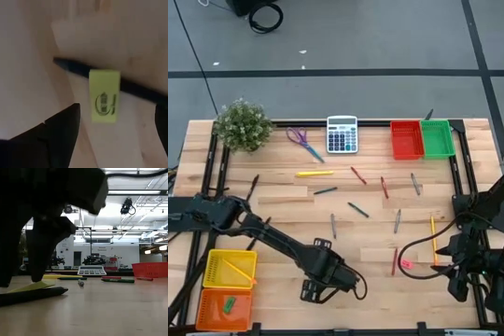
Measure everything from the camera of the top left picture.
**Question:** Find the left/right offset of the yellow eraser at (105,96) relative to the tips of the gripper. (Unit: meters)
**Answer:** Relative to the jaws, the side-to-side position of the yellow eraser at (105,96) is 0.011 m left.

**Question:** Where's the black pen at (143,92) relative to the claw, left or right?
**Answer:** For alignment with the black pen at (143,92), the direction of travel is right.

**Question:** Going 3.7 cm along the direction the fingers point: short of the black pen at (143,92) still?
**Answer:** no

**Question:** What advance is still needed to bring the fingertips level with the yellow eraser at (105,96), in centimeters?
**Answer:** The fingertips would come level with the yellow eraser at (105,96) after a forward move of 1.1 cm.

